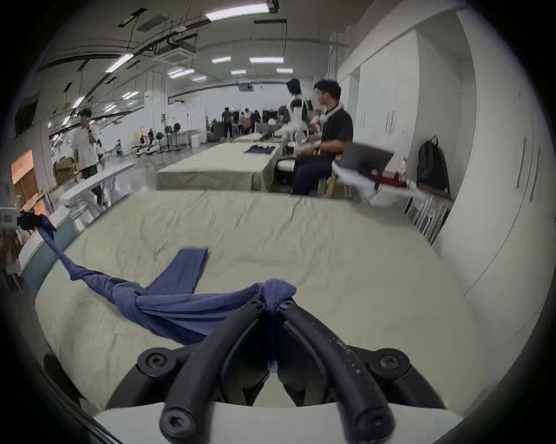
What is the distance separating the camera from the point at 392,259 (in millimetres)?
534

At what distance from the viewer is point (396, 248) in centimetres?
58.5

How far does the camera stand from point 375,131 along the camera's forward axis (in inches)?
68.21

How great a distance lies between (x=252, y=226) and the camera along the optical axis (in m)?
0.666

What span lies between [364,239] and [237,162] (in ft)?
4.472

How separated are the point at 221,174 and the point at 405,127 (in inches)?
71.41

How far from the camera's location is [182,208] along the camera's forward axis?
2.474 feet

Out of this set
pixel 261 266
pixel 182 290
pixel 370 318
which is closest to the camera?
pixel 370 318

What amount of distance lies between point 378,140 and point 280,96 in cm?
587.0

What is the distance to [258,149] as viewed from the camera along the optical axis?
7.030 ft

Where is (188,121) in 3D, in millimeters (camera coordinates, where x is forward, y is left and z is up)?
(5516, 3862, 4337)

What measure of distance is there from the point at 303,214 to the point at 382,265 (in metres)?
0.418

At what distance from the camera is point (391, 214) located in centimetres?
84.5

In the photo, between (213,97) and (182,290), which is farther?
(213,97)

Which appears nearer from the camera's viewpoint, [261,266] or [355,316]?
[355,316]

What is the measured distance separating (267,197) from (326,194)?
2.413ft

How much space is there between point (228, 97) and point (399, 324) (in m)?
7.966

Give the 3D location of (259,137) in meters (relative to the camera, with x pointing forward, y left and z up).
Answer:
(3.596, 0.460, 2.039)

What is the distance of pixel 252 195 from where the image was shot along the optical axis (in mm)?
893

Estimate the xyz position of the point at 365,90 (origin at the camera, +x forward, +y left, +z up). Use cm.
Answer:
(185.2, -141.5, 215.3)

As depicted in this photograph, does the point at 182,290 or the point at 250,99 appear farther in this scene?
the point at 250,99

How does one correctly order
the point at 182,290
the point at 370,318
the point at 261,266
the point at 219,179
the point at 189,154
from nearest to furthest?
the point at 370,318 < the point at 182,290 < the point at 261,266 < the point at 219,179 < the point at 189,154

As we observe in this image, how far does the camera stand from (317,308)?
383mm
